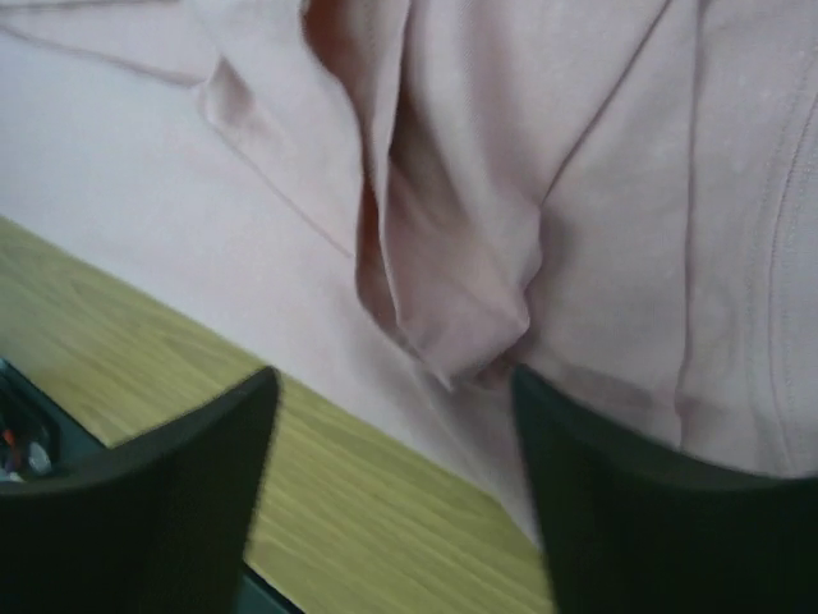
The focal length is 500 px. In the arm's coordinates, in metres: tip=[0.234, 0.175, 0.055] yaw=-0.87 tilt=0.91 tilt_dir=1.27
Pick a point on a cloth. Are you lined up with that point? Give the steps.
Cloth: at (560, 186)
Going straight down, the gripper lands at: (446, 354)
Offset right in the picture ≈ 0.036 m
Offset up in the picture ≈ 0.056 m
Picture right, in the arm's axes = (cos(yaw), sin(yaw)) = (cos(-0.87), sin(-0.87)) = (0.645, -0.764)
Picture up, in the arm's axes = (-sin(yaw), cos(yaw)) = (0.764, 0.645)
Move = offset right * picture right + offset up * picture up = 0.036 * (0.645, -0.764) + 0.056 * (0.764, 0.645) = (0.066, 0.009) m
Target = tip + move = (0.234, 0.175) + (0.066, 0.009) = (0.300, 0.184) m
Length of the move = sqrt(0.066^2 + 0.009^2) = 0.067 m
Lined up (within 0.02 m)? 0.067 >= 0.02, so no
